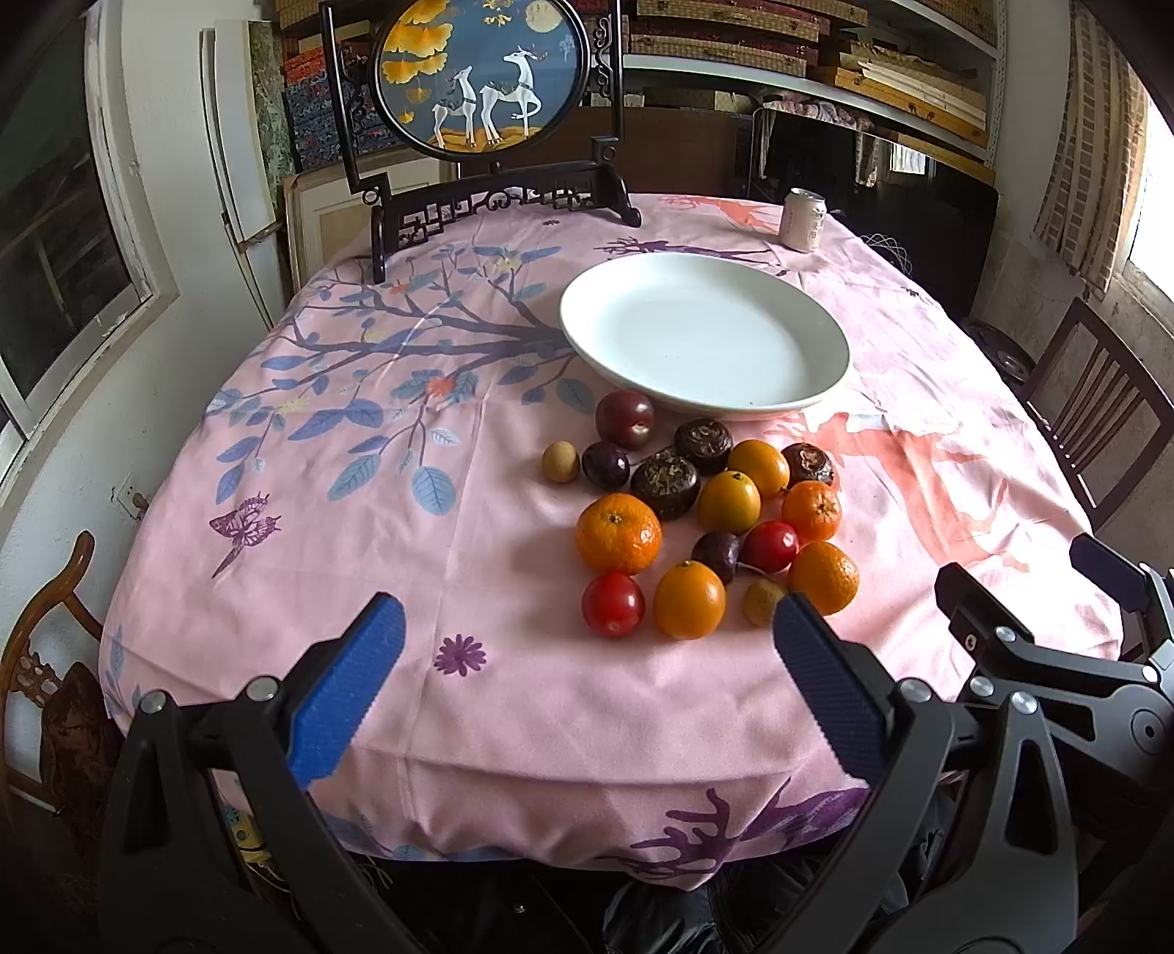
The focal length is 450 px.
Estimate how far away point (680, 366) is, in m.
0.352
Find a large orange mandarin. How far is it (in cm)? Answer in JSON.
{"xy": [813, 511], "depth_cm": 23.2}
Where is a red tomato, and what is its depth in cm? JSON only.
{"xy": [613, 601], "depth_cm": 20.5}
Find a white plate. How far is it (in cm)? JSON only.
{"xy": [711, 336], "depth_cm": 38.3}
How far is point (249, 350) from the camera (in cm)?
116.7
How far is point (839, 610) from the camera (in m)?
0.198
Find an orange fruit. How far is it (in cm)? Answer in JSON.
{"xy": [617, 531], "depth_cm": 22.2}
